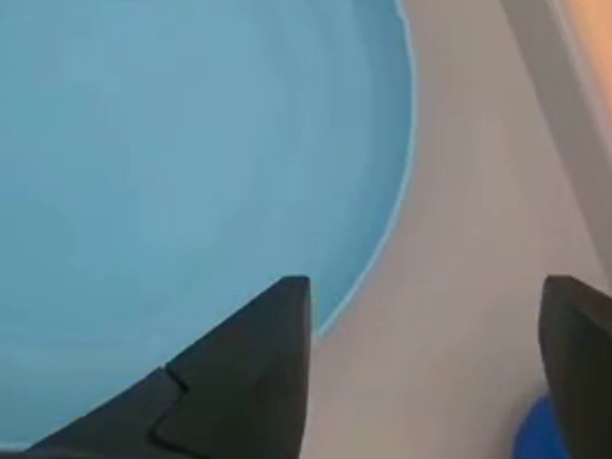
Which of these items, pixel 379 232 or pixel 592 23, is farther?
pixel 592 23

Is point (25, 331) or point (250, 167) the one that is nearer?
point (25, 331)

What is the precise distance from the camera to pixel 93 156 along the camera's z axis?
0.952ft

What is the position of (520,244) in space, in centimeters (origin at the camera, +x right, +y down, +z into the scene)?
(9.9, 0.7, 33.4)

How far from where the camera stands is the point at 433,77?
1.073 ft

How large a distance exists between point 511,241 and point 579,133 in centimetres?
6.2

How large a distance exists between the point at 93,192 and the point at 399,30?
5.34 inches

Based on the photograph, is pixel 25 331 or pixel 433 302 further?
pixel 433 302

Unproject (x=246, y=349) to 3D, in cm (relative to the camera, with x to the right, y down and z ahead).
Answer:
(-0.6, 1.3, 8.0)

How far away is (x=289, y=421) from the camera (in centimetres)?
9.1

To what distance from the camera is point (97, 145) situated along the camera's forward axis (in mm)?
291

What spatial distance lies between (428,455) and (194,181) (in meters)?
0.15

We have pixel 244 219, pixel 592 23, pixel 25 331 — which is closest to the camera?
pixel 25 331

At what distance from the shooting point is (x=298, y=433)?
0.10 meters

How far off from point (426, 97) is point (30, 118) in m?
0.17

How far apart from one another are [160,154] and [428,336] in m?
0.14

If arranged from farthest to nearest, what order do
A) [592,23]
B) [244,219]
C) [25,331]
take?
[592,23], [244,219], [25,331]

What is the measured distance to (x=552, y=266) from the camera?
337 millimetres

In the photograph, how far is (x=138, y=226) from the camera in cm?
29.2

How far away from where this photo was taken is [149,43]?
29.8 centimetres

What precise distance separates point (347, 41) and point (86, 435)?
0.855ft

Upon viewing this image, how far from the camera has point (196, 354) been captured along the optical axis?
8.0 centimetres

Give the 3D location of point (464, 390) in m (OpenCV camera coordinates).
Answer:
(0.070, 0.071, 0.324)
